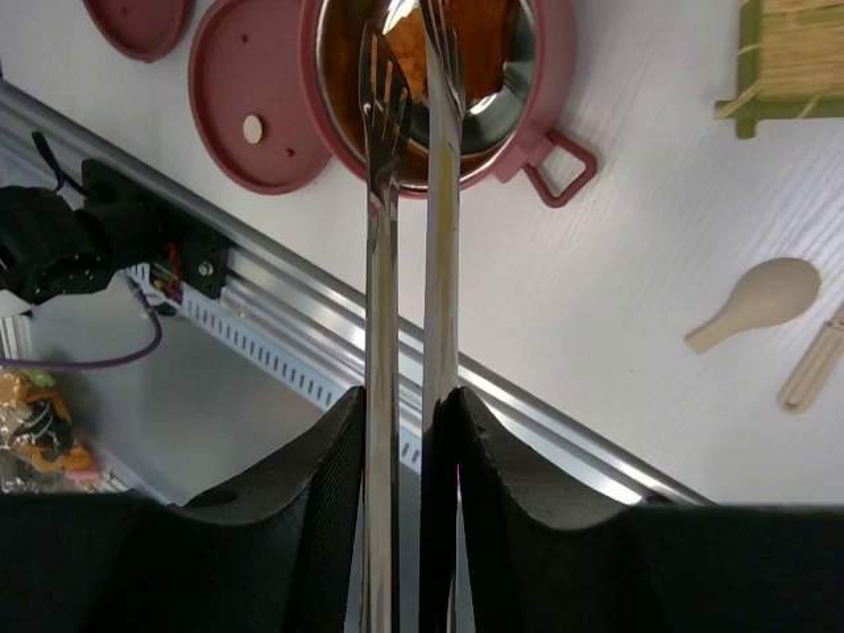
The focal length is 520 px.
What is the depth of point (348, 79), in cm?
31.4
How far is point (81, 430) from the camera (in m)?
0.786
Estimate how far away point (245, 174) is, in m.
0.423
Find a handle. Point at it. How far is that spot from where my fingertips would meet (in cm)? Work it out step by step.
Where the fingertips would meet: at (408, 391), depth: about 14.9 cm
Handle: at (813, 369), depth: about 29.0 cm
Forward = object depth - fingertip depth = 29.0 - 14.9 = 14.1 cm
Right of the fingertips: about 22.6 cm
Down from the fingertips: about 0.8 cm
Straight-line distance = sqrt(forward^2 + right^2 + down^2) = sqrt(14.1^2 + 22.6^2 + 0.8^2) = 26.6 cm
